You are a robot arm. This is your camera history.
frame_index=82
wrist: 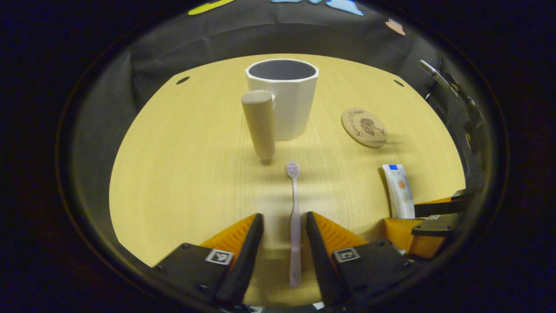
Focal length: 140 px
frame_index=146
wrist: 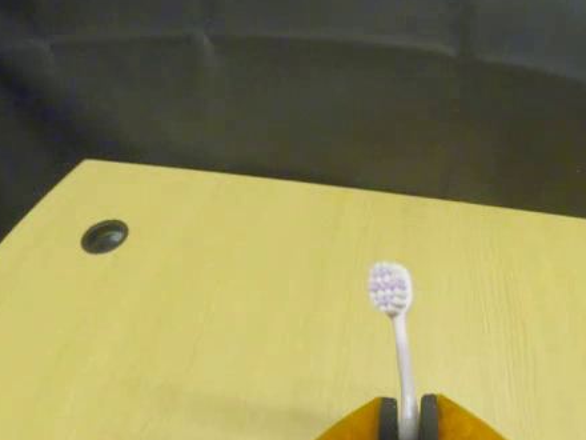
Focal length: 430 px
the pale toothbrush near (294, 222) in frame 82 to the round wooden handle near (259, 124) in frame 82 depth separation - 3.7 cm
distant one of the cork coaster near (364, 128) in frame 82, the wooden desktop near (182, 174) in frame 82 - the cork coaster
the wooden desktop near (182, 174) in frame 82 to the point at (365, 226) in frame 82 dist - 28.3 cm
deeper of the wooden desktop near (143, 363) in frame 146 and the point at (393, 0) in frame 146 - the point at (393, 0) in frame 146
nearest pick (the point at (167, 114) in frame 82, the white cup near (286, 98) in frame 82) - the white cup near (286, 98) in frame 82
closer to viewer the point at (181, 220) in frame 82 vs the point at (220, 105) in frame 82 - the point at (181, 220) in frame 82
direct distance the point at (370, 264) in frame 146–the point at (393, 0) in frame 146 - 32.9 cm
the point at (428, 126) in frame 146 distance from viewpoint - 48.1 cm
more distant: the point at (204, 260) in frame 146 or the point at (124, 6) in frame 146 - the point at (124, 6) in frame 146
